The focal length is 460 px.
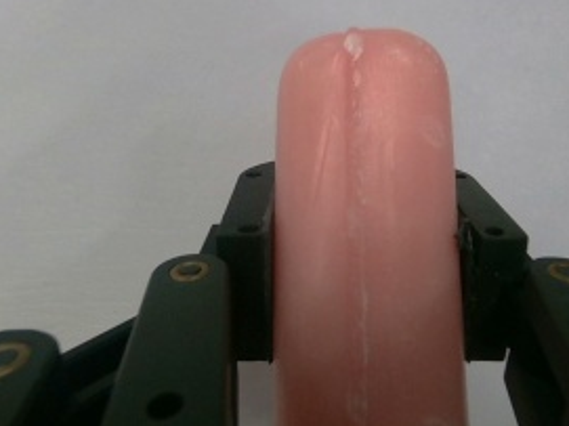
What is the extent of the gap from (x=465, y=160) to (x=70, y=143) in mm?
110

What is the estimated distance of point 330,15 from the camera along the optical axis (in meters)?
0.137

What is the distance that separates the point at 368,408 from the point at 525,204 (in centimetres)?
8.7

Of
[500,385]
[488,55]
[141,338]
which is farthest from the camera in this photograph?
[488,55]

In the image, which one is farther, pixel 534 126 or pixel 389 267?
pixel 534 126

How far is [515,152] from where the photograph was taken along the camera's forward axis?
13.0 centimetres

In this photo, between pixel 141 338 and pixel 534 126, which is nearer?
pixel 141 338

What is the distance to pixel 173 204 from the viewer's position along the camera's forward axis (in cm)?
12.5

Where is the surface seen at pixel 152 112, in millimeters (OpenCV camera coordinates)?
(-36, -28, 129)

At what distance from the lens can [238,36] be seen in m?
0.134

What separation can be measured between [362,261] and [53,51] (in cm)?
11.0

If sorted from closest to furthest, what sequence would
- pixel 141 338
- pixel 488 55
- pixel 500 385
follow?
pixel 141 338 → pixel 500 385 → pixel 488 55

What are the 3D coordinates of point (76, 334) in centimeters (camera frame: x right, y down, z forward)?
(-5.2, 3.0, 11.8)

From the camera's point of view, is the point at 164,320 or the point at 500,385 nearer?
the point at 164,320

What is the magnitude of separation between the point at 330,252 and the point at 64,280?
0.258ft

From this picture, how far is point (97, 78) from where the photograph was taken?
0.429 feet

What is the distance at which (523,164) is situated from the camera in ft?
0.425

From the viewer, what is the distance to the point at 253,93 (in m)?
0.131

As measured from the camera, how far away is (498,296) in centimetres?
7.6

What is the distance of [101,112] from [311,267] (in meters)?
0.084

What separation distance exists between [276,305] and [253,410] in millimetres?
38

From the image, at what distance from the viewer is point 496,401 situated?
114mm

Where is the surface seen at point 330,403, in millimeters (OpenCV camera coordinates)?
(7, 30, 72)
